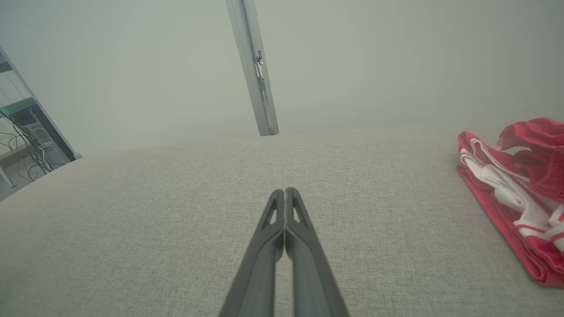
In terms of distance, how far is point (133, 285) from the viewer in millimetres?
197

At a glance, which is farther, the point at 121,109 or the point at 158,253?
the point at 121,109

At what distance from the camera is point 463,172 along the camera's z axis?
0.789 feet

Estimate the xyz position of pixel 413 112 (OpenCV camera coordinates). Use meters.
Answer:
(0.379, -0.129, 0.615)

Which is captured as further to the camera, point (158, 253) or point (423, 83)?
point (423, 83)

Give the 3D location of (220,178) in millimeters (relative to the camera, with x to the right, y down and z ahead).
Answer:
(-89, 31, 318)

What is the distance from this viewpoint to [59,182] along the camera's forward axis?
0.445 meters

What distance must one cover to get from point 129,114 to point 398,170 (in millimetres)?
918

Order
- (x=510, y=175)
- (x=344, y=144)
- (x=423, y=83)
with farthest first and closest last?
(x=423, y=83), (x=344, y=144), (x=510, y=175)

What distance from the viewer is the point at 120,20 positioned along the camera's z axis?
62.7 cm

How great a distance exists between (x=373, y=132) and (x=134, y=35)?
0.740 m

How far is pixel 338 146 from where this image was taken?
13.77 inches

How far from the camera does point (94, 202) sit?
0.326 metres

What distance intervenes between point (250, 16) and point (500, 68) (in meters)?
0.644

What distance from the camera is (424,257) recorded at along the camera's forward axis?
0.171 meters

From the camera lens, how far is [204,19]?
1.933ft

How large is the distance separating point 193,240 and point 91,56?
0.843m

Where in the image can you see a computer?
(31, 132)
